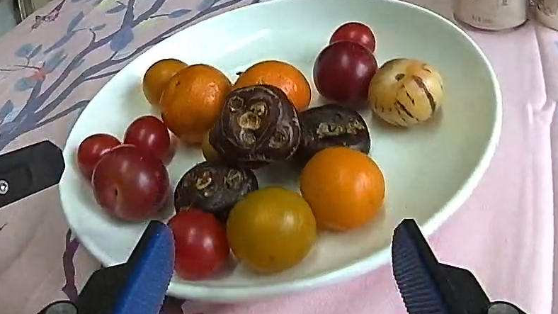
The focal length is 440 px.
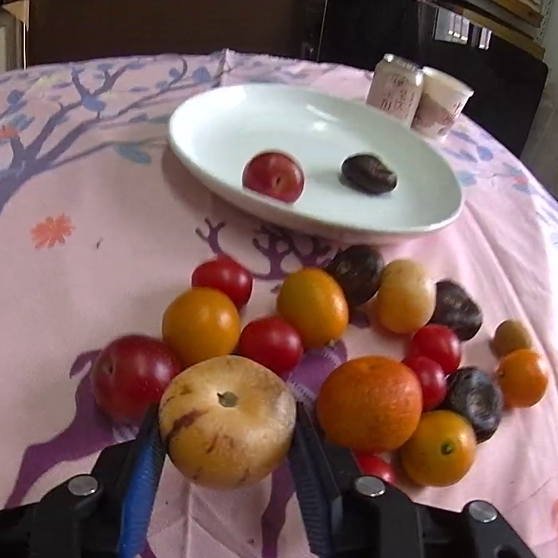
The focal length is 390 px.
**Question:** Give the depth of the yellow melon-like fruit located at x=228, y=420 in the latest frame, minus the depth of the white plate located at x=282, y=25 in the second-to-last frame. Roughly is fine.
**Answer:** -0.24m

